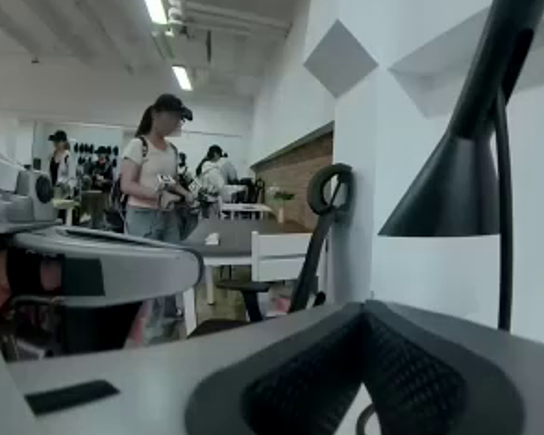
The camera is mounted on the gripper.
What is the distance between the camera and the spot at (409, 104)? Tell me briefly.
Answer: The distance between the lens and the spot at (409, 104) is 77.0 centimeters.
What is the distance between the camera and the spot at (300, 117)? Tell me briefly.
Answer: The distance between the lens and the spot at (300, 117) is 190.8 centimeters.
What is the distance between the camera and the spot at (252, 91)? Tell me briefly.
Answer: The distance between the lens and the spot at (252, 91) is 476.8 centimeters.
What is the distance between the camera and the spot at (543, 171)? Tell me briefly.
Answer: The distance between the lens and the spot at (543, 171) is 40.0 centimeters.
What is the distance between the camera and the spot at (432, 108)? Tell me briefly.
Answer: The distance between the lens and the spot at (432, 108) is 73.3 centimeters.
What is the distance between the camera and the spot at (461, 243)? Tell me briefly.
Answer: The distance between the lens and the spot at (461, 243) is 65.2 centimeters.
